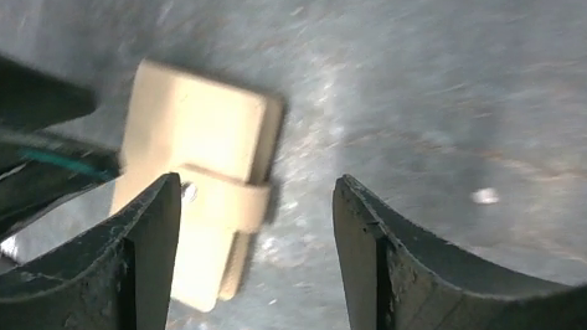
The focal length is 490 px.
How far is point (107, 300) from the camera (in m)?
0.081
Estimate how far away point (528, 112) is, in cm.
18.6
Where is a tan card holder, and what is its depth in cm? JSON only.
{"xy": [207, 130], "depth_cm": 22.5}
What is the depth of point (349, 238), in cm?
12.8
